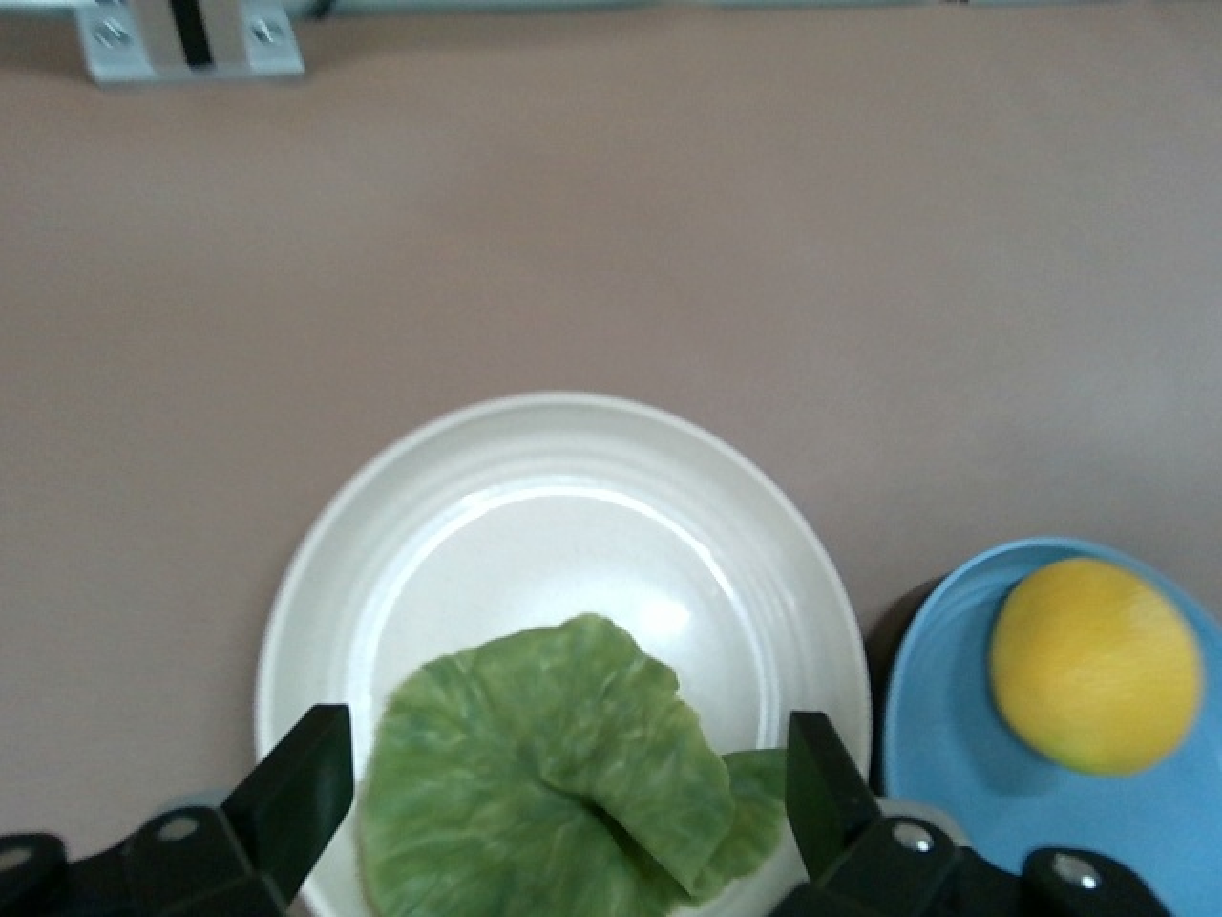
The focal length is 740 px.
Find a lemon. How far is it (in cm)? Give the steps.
Position in the image: (1096, 669)
Edges: (1056, 762), (1135, 575)
Apparent size = √((1135 − 1056)² + (762 − 575)²) = 203 px
Physical size ≈ 7.7 cm
Distance from the camera = focal length × physical size / apparent size = 740 × 7.7 / 203 = 28.1 cm
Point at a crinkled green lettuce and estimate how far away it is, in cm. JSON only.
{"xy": [545, 782], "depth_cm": 22.9}
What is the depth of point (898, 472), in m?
0.33
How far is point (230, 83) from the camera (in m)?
0.31
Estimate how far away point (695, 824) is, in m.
0.23
